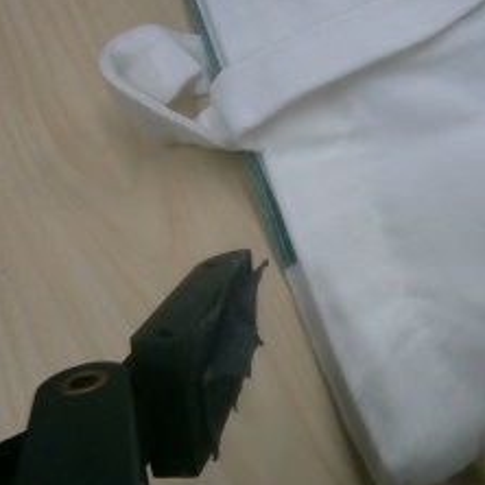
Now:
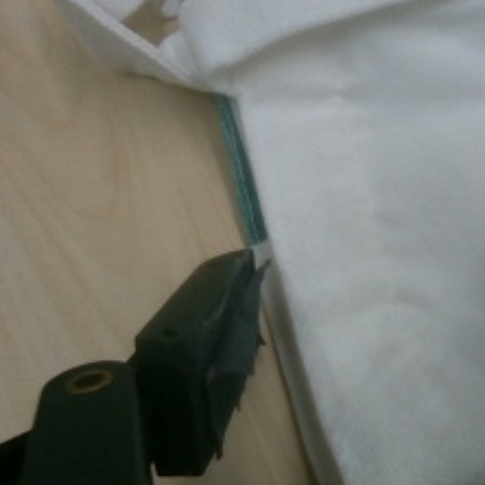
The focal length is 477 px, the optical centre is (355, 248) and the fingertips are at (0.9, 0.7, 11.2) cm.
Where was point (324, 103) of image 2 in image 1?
[332, 146]
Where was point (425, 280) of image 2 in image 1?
[430, 276]
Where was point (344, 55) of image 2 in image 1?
[344, 105]
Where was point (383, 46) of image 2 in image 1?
[376, 94]
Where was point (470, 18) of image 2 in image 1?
[447, 59]
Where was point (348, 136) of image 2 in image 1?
[355, 169]
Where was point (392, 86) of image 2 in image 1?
[388, 121]
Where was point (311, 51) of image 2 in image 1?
[317, 106]
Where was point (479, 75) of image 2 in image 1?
[461, 105]
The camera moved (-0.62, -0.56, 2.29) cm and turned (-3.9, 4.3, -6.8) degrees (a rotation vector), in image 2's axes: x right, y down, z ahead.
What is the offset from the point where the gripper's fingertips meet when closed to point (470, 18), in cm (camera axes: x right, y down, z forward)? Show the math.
Match in image 1: (447, 59)
Lens distortion: small
Without the rotation = (447, 59) rotated by (3.9, -4.3, 6.8) degrees = (436, 34)
Shift in x = 436 - 470 = -34 px
Pixels from centre = 436 - 355 = 81 px
Depth = (focal length * move right - pixels from centre * move ahead) / shift = (477 * (-0.62) - 81 * 2.29) / (-34) = (-295.74 - 185.49) / (-34) = -481.23 / (-34) = 14.2 cm
Right of the camera = (x - centre x) * depth / focal length = (470 - 355) * 14.2 / 477 = 3.4 cm
Down from the camera = (y - centre y) * depth / focal length = (18 - 248) * 14.2 / 477 = -6.8 cm
Offset = (right, down, depth) - fingertips = (3.4, -6.8, 14.2) - (0.9, 0.7, 11.2) = (2.5, -7.5, 3.0) cm
Between the fingers? no
